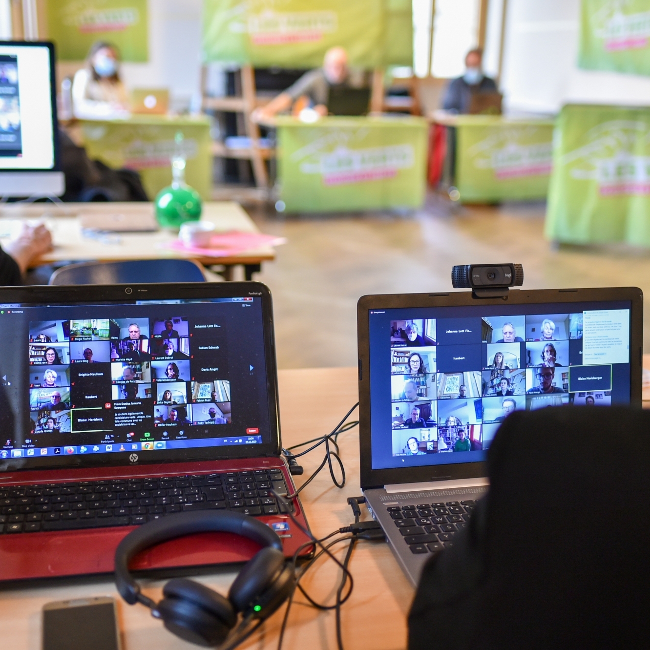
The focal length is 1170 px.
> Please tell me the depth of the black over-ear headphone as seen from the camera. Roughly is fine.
4 feet
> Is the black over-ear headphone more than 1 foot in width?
no
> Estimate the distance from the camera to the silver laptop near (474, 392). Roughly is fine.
5 feet
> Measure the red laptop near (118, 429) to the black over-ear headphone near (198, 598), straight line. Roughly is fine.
1 foot
